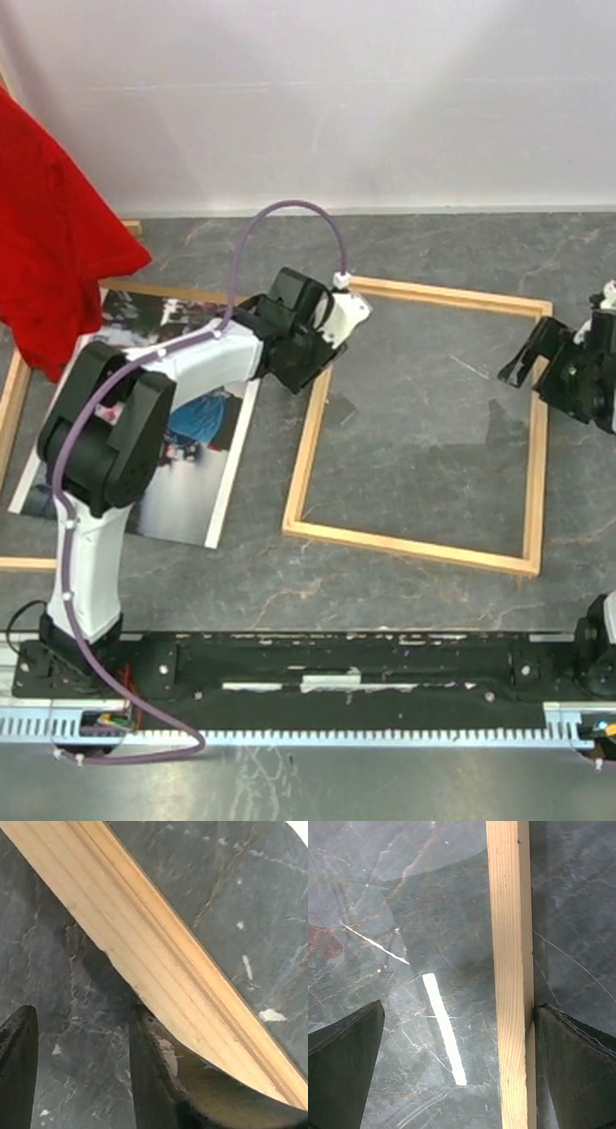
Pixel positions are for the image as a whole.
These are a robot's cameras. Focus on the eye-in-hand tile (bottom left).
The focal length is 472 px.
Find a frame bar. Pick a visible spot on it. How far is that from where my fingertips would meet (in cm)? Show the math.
Where the fingertips would meet: pixel (81, 1015), depth ≈ 14.9 cm
Frame bar: pixel (98, 879), depth ≈ 13.0 cm
Ahead = object depth − fingertip depth = 13.0 − 14.9 = -1.9 cm
Right of the fingertips ≈ 0.5 cm
Down from the fingertips ≈ -4.0 cm
Straight-line distance = √(ahead² + right² + down²) = √((-1.9)² + 0.5² + (-4.0)²) = 4.5 cm
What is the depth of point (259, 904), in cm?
13.4
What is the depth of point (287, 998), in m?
0.141
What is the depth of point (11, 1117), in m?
0.096
